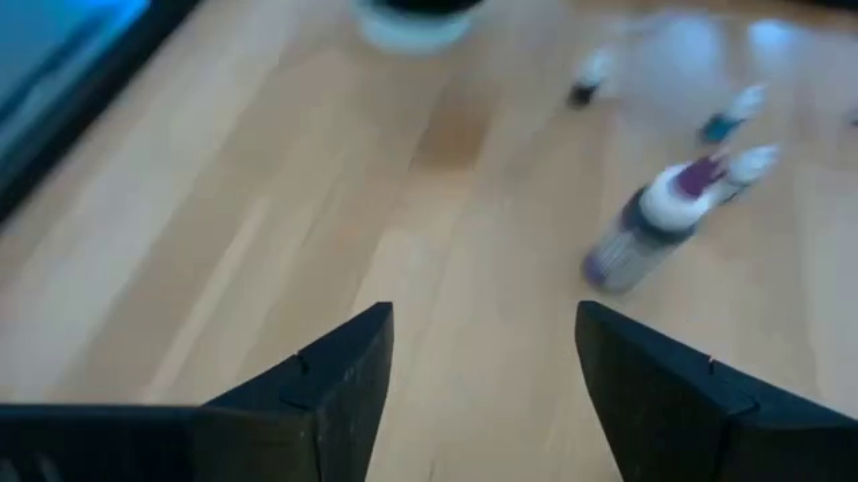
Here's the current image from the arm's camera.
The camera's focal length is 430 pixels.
**Determine whether the small bottle seen at (665, 209) is wider than 50 millimetres. (Y/N)**
N.

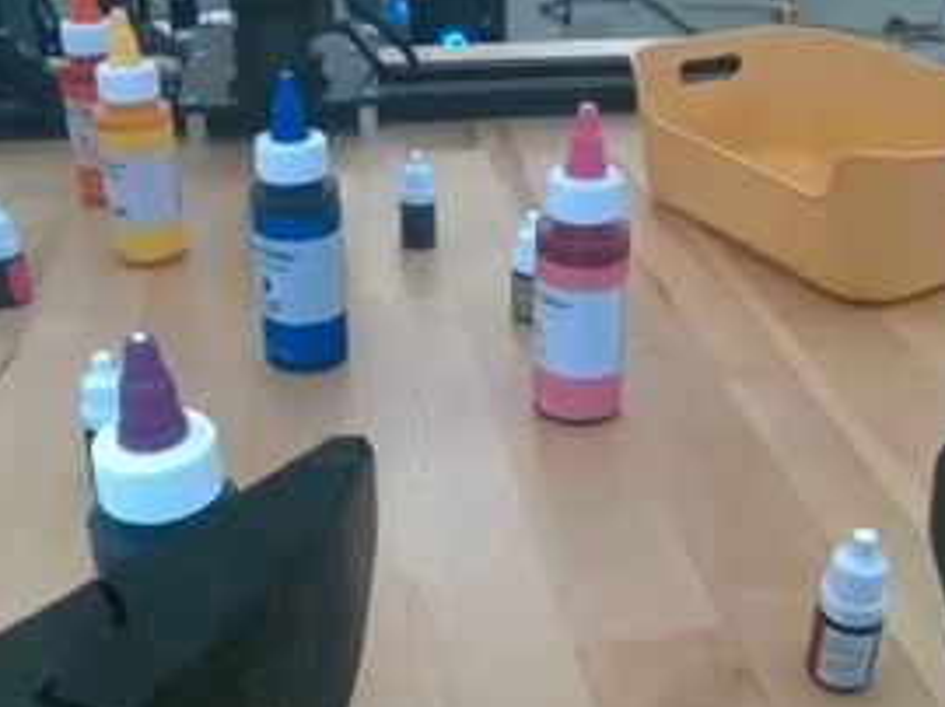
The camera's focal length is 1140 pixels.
**Determine whether the pink-red bottle seen at (582, 229) is wider than 70 millimetres. (Y/N)**
N.

